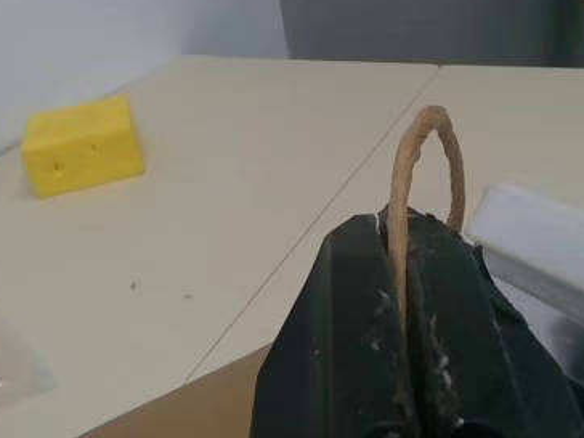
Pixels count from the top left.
What distance separates the surface at [417, 90] from the camera? (Unit: metres) Tell me briefly.
Answer:
The surface at [417, 90] is at a depth of 0.737 m.
camera-to-surface at [554, 210] minus camera-to-surface at [422, 296]? (Unit: metres) Use a full sentence.
Answer:
The surface at [554, 210] is farther from the camera than the surface at [422, 296] by 0.033 m.
Is it the surface at [361, 283] or the surface at [283, 268] that's closer to the camera? Use a full sentence.
Answer:
Between the surface at [283, 268] and the surface at [361, 283], the nearer to the camera turns out to be the surface at [361, 283].
How much farther from the viewer is the surface at [182, 329] than the surface at [374, 268]? (Unit: metres) Use a full sentence.
Answer:
The surface at [182, 329] is farther from the camera than the surface at [374, 268] by 0.361 m.
What's the spatial distance between the surface at [182, 329] and the surface at [283, 268]? (Unit: metres) Use a full sentence.
Answer:
The direct distance between the surface at [182, 329] and the surface at [283, 268] works out to 0.085 m.
